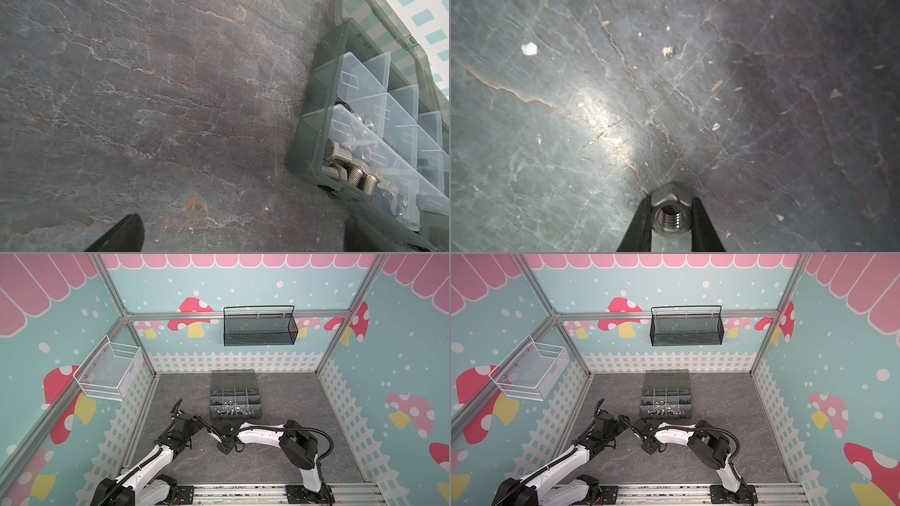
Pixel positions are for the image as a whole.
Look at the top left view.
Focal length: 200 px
Question: How far in front of the end effector tip, along its axis, is the screws at pixel (355, 176)? Tell me briefly.
Answer: 12.5 cm ahead.

Question: left or right for the screws at pixel (355, 176)
Tell me briefly.
Answer: Right!

